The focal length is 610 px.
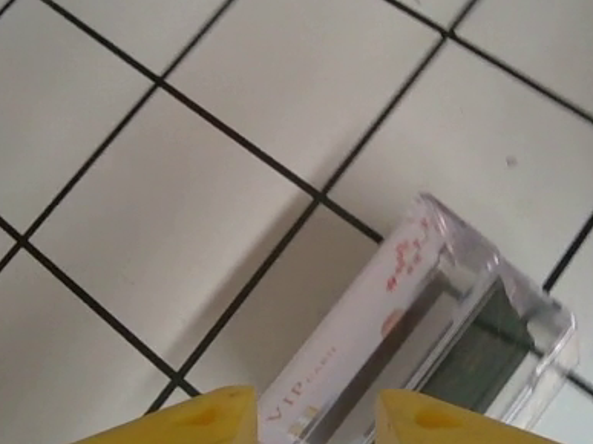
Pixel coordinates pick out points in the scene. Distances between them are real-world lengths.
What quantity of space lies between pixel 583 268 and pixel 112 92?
0.23 m

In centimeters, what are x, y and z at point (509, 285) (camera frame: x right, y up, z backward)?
(7.4, -2.2, -20.9)

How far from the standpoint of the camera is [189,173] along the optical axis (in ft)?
0.93

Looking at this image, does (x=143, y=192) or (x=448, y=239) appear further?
(x=143, y=192)

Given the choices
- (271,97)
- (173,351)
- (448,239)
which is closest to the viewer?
(448,239)

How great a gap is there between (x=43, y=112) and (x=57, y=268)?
0.263 ft

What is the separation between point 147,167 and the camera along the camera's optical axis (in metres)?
0.29

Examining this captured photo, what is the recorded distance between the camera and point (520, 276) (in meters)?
0.21

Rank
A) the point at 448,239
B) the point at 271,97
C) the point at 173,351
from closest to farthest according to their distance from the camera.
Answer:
the point at 448,239, the point at 173,351, the point at 271,97

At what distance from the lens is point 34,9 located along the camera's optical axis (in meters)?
0.32

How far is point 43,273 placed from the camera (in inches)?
11.05

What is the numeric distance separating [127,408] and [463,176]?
0.576ft

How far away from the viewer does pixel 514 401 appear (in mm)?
238

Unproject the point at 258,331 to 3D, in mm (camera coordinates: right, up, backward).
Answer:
(-16, -47, -262)

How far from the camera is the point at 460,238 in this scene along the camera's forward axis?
21.2cm

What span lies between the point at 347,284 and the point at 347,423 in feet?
0.19

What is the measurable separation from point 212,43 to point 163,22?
30 millimetres

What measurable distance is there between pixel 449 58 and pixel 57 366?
0.23m

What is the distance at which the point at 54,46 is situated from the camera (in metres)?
0.31

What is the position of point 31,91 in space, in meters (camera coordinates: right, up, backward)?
(-0.134, 0.066, -0.305)

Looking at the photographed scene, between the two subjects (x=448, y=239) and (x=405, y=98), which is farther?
(x=405, y=98)

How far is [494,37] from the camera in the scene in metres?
0.28

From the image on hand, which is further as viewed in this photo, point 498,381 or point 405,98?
point 405,98
